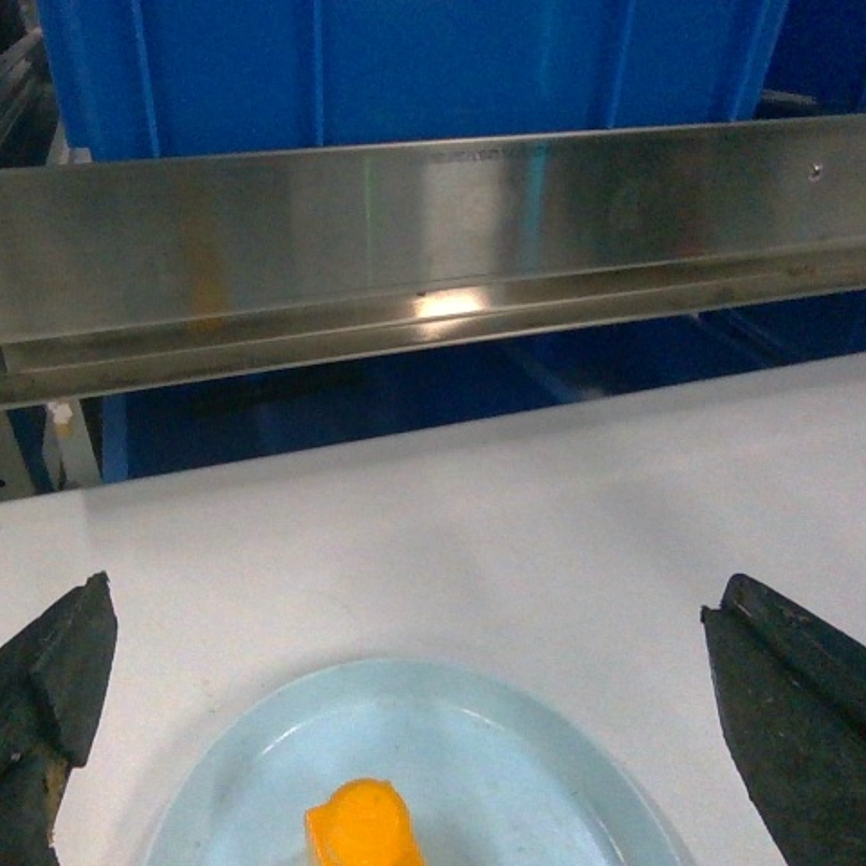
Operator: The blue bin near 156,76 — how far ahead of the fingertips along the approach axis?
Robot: 238 mm
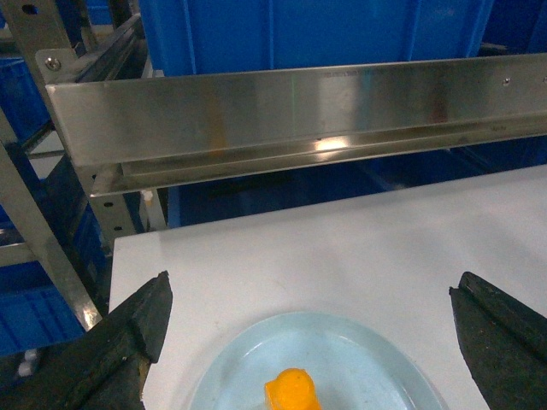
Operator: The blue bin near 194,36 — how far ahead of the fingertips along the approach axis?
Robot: 239 mm
